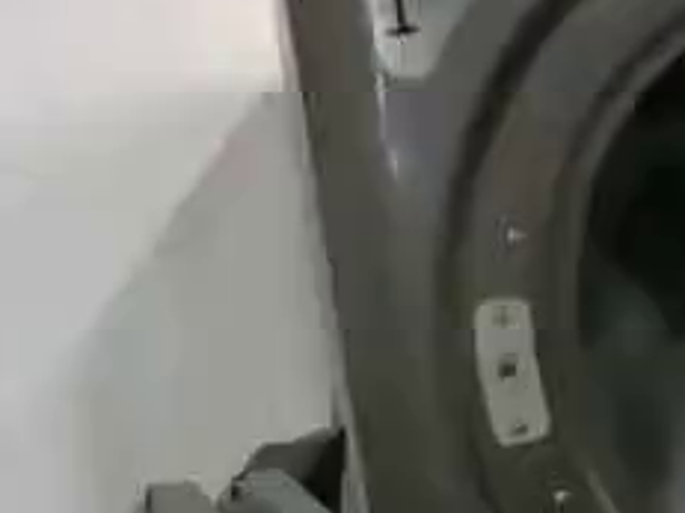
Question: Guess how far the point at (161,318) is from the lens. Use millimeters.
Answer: Approximately 1244 millimeters.

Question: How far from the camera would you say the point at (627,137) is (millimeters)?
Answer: Approximately 589 millimeters.

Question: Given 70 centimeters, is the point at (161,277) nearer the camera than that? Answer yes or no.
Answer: No.

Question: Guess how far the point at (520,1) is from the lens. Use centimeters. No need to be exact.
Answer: Approximately 58 centimeters.

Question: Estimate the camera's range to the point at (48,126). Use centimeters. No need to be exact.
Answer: Approximately 126 centimeters.

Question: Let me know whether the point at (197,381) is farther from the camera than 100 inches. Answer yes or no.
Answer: No.

